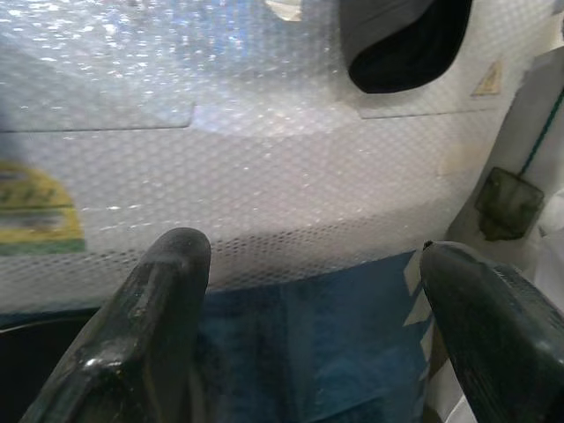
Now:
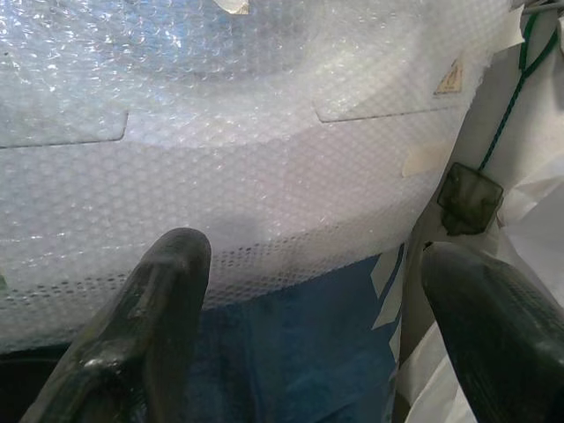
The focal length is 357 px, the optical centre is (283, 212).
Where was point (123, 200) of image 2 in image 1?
[186, 180]
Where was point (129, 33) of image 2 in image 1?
[201, 37]
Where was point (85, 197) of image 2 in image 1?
[155, 175]
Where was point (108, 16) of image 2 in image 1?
[186, 23]
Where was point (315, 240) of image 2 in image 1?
[351, 230]
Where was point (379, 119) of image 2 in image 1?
[416, 118]
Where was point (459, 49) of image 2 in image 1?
[497, 53]
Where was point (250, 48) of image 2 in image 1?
[300, 50]
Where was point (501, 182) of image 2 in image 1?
[543, 188]
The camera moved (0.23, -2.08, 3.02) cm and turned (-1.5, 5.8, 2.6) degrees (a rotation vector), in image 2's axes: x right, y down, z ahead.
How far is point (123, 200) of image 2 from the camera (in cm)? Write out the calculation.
Match in image 1: (186, 180)
Lens distortion: small
Corrected for the turn = (186, 180) rotated by (1.5, -5.8, -2.6) degrees = (144, 175)
Disparity in y = 175 - 200 = -25 px
Pixels from centre = 175 - 212 = -37 px
Depth = (focal length * move down - pixels from centre * move ahead) / disparity = (357 * (-2.08) - (-37) * 3.02) / (-25) = (-742.56 - (-111.74)) / (-25) = -630.82 / (-25) = 25.2 cm
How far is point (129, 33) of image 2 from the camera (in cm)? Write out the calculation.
Match in image 1: (201, 37)
Lens distortion: small
Corrected for the turn = (201, 37) rotated by (1.5, -5.8, -2.6) degrees = (152, 25)
Disparity in x = 152 - 129 = 23 px
Pixels from centre = 152 - 283 = -131 px
Depth = (focal length * move right - pixels from centre * move ahead) / disparity = (357 * 0.23 - (-131) * 3.02) / 23 = (82.11 - (-395.62)) / 23 = 477.73 / 23 = 20.8 cm
